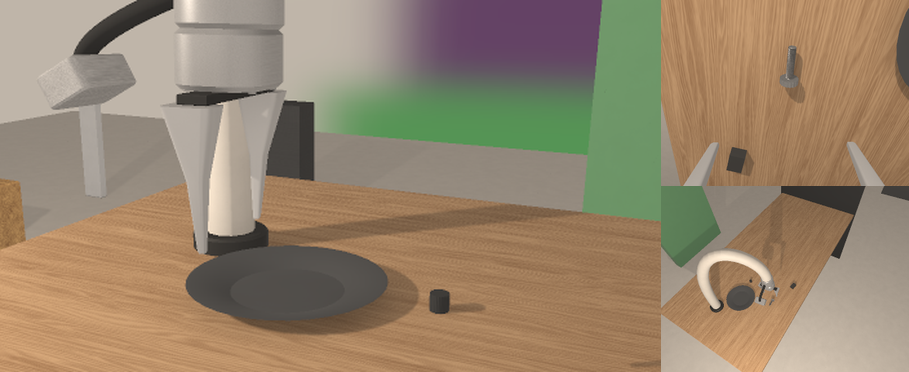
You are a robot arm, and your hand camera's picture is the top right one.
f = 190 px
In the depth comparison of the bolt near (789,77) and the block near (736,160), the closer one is the bolt.
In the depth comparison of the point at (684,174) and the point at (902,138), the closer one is the point at (902,138).
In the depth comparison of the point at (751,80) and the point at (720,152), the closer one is the point at (751,80).
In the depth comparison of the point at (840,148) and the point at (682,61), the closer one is the point at (682,61).
